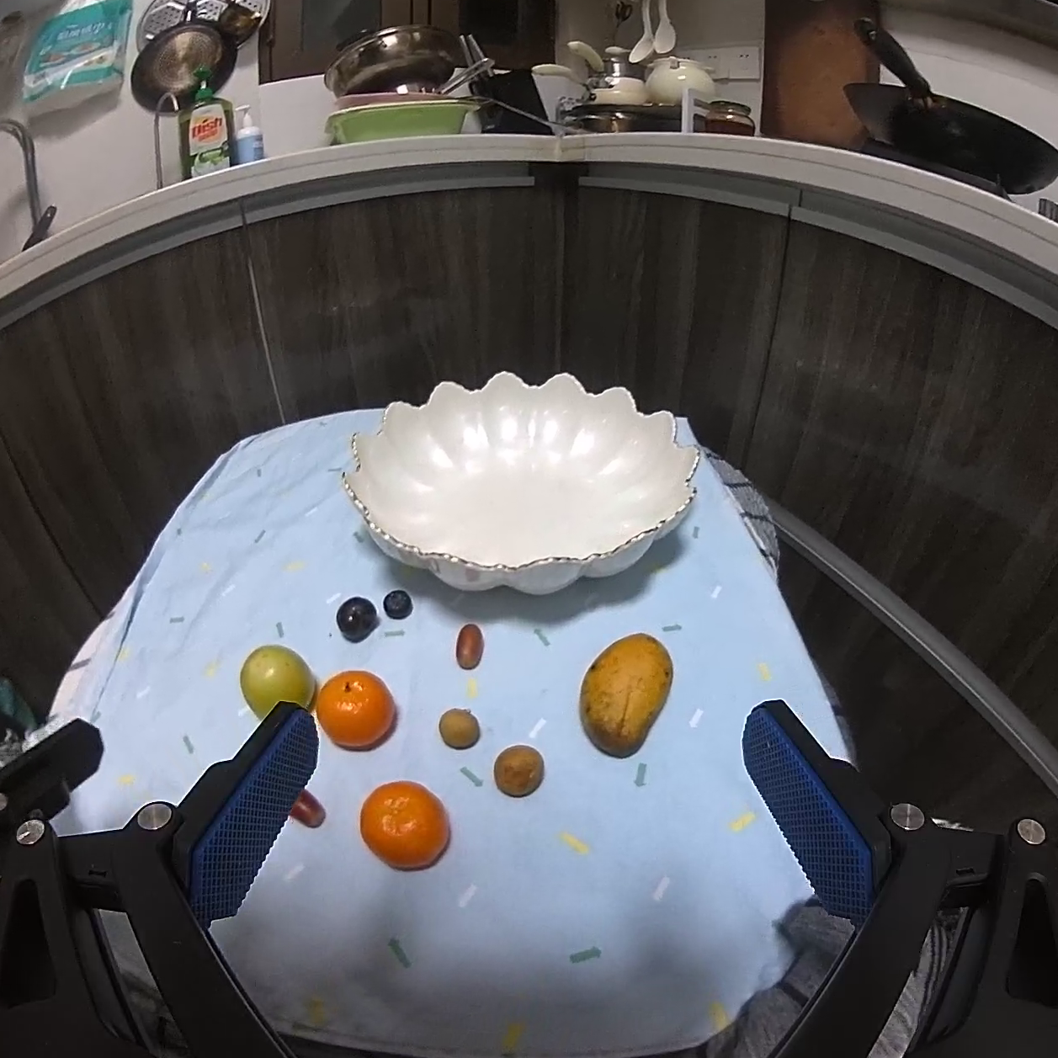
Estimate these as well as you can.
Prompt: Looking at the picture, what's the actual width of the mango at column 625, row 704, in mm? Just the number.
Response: 49

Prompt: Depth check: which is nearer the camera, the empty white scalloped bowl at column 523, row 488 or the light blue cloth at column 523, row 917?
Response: light blue cloth

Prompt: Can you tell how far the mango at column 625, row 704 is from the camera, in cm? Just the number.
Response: 27.5

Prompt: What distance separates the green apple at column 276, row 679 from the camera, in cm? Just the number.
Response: 27.6

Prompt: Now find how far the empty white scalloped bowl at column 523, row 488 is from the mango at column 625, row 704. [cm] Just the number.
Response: 25.1

